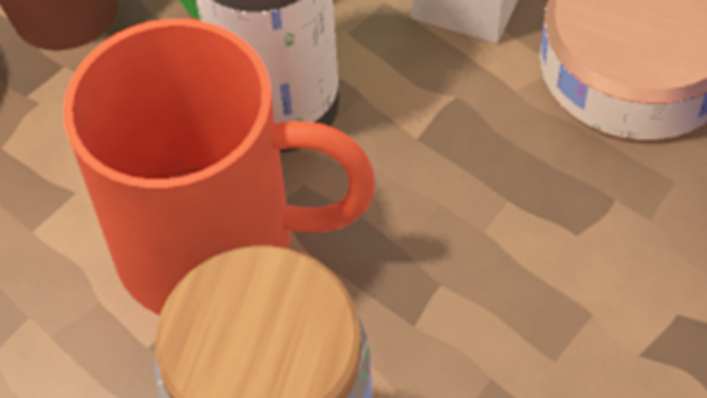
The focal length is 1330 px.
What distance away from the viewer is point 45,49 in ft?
2.029

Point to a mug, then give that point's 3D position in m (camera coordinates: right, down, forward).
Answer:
(180, 128), at (-0.072, -0.029, 0.549)

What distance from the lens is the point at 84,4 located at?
593mm

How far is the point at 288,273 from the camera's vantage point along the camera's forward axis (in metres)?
0.431

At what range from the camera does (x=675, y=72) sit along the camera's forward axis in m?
0.557

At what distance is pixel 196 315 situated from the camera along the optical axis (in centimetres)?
42.4
